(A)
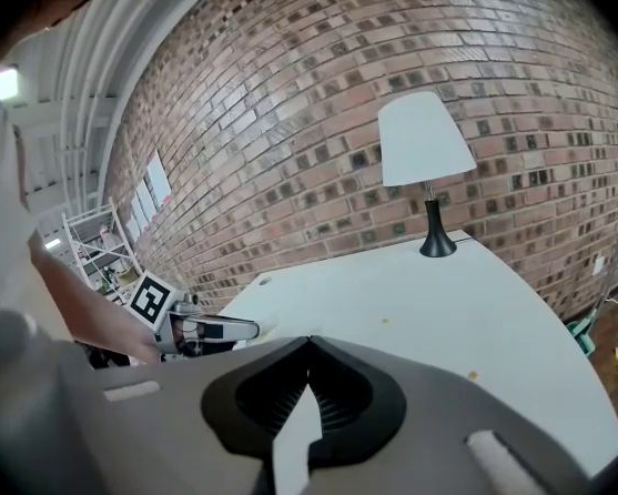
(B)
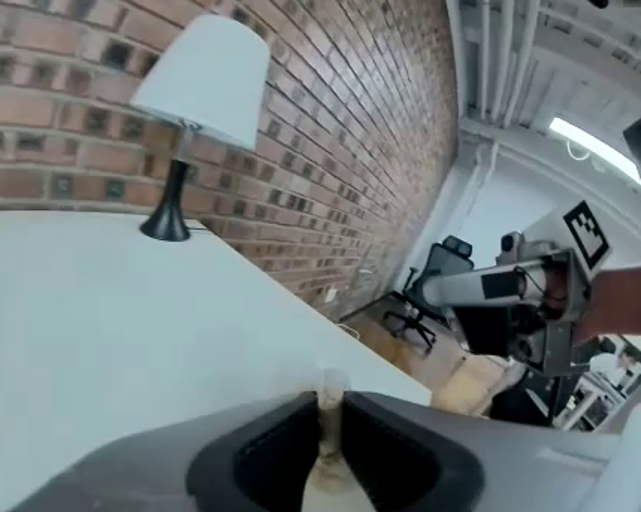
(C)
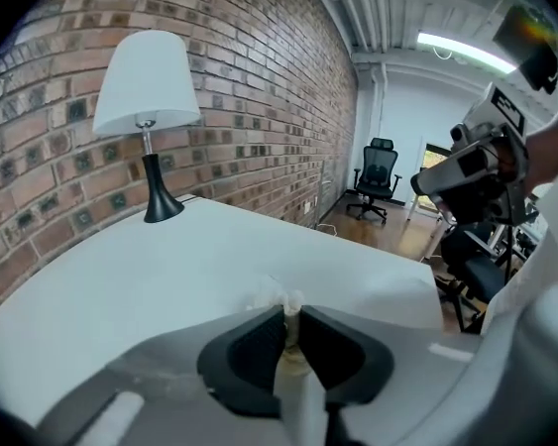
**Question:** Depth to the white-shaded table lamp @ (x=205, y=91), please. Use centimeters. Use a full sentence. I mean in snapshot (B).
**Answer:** The z-distance from the camera to the white-shaded table lamp @ (x=205, y=91) is 25.5 centimetres.

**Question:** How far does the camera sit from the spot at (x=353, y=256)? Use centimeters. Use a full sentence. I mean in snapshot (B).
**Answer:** The spot at (x=353, y=256) appears at a camera distance of 143.1 centimetres.

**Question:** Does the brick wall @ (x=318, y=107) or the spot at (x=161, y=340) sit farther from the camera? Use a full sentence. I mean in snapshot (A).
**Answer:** Given the brick wall @ (x=318, y=107) and the spot at (x=161, y=340), the farther one from the lens is the brick wall @ (x=318, y=107).

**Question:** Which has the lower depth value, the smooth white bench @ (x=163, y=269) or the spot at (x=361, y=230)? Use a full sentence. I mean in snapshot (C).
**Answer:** Between the spot at (x=361, y=230) and the smooth white bench @ (x=163, y=269), the nearer to the camera turns out to be the smooth white bench @ (x=163, y=269).

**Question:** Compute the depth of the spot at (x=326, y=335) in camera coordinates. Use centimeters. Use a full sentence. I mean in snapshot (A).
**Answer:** The range from the camera to the spot at (x=326, y=335) is 27.8 centimetres.

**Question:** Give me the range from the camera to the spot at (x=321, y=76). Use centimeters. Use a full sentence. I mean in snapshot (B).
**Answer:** The camera sees the spot at (x=321, y=76) at a depth of 60.6 centimetres.

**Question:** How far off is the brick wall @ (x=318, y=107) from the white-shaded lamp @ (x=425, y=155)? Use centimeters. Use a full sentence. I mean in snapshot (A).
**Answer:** A straight line from the white-shaded lamp @ (x=425, y=155) to the brick wall @ (x=318, y=107) would be 36.8 centimetres long.

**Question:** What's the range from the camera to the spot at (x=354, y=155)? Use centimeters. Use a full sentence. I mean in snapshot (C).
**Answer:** Looking through the camera, the spot at (x=354, y=155) is about 260.1 centimetres away.

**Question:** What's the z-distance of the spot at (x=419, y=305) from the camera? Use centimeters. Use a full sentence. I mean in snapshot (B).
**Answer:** The picture puts the spot at (x=419, y=305) at a depth of 207.8 centimetres.

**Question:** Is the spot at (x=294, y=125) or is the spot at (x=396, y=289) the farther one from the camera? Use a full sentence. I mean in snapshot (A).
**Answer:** Seen from the camera, of the spot at (x=294, y=125) and the spot at (x=396, y=289) the further one is the spot at (x=294, y=125).

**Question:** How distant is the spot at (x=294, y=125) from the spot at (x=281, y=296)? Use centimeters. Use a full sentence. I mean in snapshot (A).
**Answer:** A string stretched from the spot at (x=281, y=296) to the spot at (x=294, y=125) would measure 54.2 centimetres.

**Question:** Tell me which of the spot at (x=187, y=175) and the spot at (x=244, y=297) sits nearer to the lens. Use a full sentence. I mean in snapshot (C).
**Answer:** The spot at (x=187, y=175) and the spot at (x=244, y=297) differ in depth, and the closer of them is the spot at (x=244, y=297).

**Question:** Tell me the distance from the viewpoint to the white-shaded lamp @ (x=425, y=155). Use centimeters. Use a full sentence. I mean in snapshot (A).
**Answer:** The white-shaded lamp @ (x=425, y=155) has a depth from the camera of 25.1 centimetres.

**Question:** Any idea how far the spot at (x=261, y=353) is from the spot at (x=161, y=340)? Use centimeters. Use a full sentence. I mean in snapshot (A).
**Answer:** The spot at (x=261, y=353) and the spot at (x=161, y=340) are 19.2 centimetres apart.

